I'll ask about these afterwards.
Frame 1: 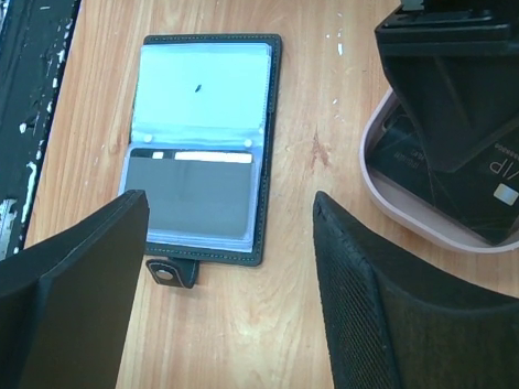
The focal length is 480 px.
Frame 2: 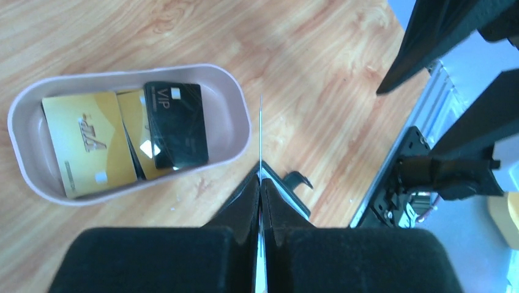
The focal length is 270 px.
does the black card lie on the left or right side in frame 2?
left
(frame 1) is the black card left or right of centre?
right
